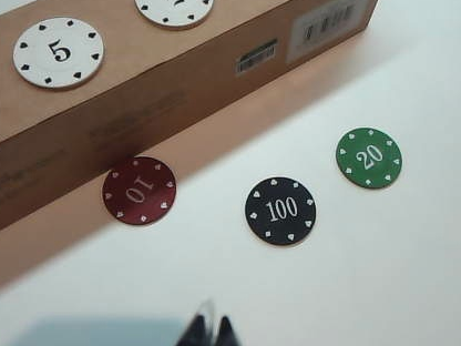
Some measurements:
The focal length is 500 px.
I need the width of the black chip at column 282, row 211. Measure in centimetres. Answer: The black chip at column 282, row 211: about 3.9cm.
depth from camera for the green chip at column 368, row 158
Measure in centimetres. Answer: Its depth is about 29.2cm.
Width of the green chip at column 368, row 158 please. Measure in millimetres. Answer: 39mm
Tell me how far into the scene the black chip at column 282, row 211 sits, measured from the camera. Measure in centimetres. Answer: 27.1cm, roughly.
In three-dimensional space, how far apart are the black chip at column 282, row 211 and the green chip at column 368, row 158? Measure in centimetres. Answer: About 6.2cm apart.
